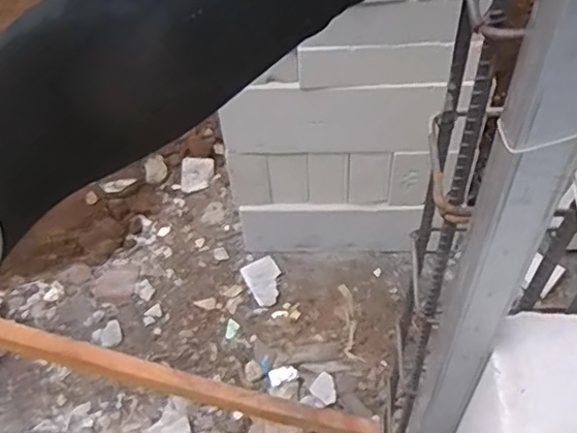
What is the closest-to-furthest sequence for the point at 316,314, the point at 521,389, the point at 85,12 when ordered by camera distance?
the point at 85,12 → the point at 521,389 → the point at 316,314

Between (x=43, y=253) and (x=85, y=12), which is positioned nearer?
(x=85, y=12)

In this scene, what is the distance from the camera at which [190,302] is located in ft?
4.97

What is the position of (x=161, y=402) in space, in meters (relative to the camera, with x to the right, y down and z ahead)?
(-0.287, 0.420, 1.373)

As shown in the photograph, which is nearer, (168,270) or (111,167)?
(111,167)

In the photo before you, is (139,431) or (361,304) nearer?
(139,431)

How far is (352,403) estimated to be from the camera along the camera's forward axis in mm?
1385

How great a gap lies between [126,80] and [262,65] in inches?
2.65

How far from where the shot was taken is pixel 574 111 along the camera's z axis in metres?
0.27

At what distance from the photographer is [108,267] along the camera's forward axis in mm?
1563

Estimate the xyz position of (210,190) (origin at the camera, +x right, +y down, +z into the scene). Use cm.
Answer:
(-22.3, -7.3, 172.9)

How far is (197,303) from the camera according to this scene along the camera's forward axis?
151.3cm

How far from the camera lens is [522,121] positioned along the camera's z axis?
11.21 inches

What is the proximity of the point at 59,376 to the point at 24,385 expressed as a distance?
0.07 m

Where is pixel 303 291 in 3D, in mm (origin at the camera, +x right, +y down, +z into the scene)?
(39, 190, 1528)

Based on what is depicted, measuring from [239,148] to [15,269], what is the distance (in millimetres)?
705

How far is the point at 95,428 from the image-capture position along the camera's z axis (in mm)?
1321

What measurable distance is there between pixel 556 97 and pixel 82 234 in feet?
4.83

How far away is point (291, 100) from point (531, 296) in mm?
834

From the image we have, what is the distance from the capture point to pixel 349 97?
4.013 feet

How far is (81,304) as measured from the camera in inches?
58.91

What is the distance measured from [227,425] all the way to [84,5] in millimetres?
1209

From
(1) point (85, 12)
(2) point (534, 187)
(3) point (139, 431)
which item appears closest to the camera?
(1) point (85, 12)
